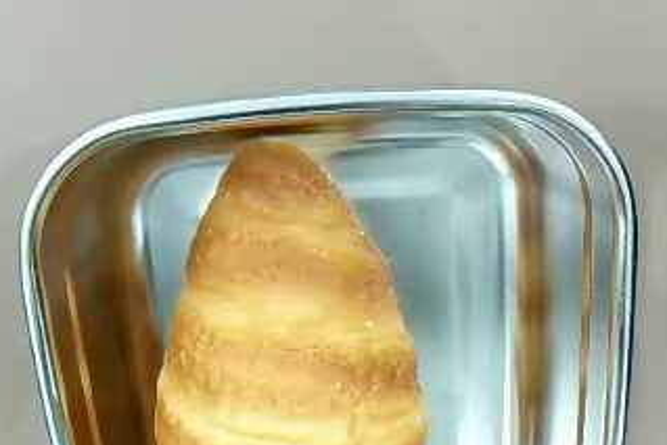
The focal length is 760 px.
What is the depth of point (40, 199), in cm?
14.1
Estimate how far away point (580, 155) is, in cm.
15.3
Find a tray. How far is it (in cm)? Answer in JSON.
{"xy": [494, 195], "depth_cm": 19.6}
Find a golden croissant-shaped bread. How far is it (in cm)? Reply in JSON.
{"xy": [289, 393], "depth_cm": 16.6}
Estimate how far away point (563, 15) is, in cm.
18.7
